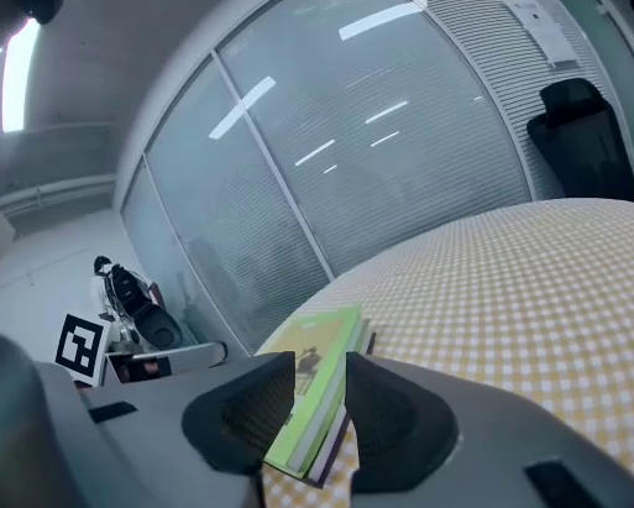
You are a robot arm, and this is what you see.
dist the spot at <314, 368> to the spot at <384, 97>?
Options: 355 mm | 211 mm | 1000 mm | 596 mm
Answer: 1000 mm
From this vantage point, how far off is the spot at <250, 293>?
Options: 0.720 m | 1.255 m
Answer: 1.255 m
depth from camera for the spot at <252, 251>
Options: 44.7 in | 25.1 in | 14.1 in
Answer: 44.7 in
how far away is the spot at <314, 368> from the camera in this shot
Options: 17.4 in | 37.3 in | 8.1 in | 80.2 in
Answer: 8.1 in
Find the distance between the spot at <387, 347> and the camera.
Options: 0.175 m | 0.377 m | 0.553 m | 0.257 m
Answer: 0.257 m
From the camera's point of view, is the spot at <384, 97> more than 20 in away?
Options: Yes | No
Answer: Yes
